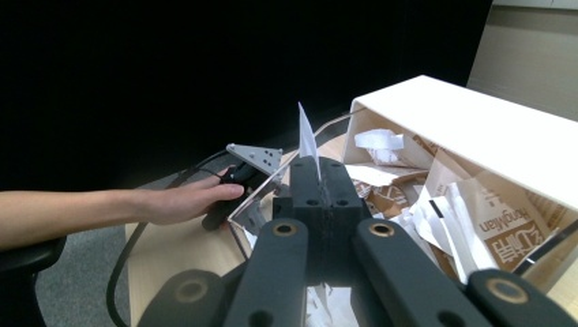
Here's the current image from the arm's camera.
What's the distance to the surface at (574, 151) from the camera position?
13.2 cm
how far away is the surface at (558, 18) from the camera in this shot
122.7 cm
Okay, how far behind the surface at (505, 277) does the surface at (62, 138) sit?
38.3 cm
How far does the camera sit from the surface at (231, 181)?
39.3 cm
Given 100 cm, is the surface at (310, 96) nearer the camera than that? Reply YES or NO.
YES
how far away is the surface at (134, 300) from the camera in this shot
38.4 cm
